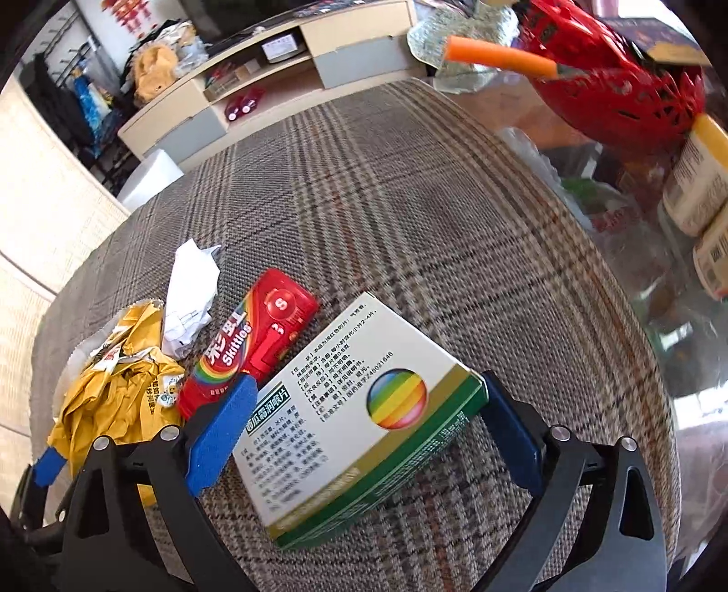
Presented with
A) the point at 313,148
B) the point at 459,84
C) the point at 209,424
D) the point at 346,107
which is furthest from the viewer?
the point at 459,84

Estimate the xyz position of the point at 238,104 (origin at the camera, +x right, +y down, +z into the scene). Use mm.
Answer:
(-622, -975, 1043)

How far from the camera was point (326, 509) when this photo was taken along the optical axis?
78 millimetres

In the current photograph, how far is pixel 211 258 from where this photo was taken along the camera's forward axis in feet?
0.571

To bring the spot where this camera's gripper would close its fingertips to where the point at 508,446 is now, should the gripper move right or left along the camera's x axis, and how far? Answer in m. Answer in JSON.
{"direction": "right", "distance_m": 0.047}

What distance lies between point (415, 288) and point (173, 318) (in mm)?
141

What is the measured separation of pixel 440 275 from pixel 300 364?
0.082 metres

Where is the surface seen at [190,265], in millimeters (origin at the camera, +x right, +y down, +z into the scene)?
(-112, -22, 157)

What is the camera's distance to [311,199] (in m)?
0.190

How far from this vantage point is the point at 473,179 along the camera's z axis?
0.535 ft

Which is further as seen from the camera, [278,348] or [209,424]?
[278,348]

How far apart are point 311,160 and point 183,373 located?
18.7 cm

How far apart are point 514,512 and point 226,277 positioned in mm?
217

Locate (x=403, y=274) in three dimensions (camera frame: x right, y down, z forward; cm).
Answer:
(2.1, -1.3, 14.5)

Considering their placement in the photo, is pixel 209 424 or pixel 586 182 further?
pixel 586 182

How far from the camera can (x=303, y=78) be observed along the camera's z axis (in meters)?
1.101

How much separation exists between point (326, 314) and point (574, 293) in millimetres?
133

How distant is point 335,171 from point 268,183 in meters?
0.061

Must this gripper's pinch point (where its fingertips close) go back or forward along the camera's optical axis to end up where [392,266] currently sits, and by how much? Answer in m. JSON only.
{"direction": "forward", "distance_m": 0.020}

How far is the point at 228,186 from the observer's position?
0.232 m

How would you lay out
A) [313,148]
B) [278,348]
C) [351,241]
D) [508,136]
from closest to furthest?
1. [278,348]
2. [351,241]
3. [313,148]
4. [508,136]

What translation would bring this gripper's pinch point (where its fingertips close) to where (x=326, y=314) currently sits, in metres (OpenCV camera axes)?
(-0.021, -0.029, 0.017)

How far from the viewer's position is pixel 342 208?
0.583ft

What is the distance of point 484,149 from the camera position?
0.565ft

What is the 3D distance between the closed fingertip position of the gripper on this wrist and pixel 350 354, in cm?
2.7

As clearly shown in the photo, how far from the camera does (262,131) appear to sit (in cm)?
27.2
